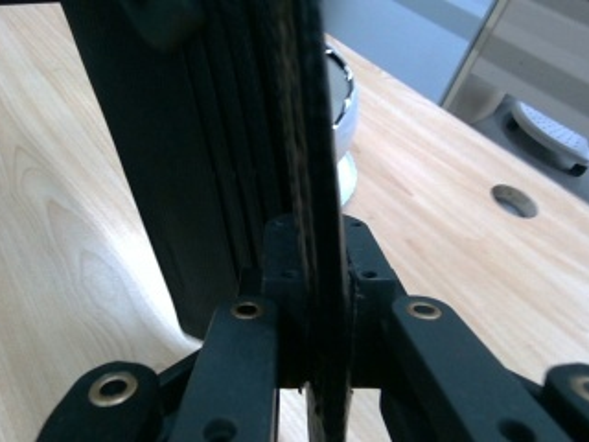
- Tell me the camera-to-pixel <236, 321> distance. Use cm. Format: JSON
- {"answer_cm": 6.8}
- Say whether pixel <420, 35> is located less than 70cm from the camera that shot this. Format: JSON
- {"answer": false}
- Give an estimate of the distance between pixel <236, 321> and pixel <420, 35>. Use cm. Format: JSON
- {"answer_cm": 158.0}
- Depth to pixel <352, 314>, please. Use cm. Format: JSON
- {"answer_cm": 7.4}
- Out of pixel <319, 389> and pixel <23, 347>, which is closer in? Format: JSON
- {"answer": "pixel <319, 389>"}
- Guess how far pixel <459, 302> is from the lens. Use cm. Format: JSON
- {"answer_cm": 30.9}
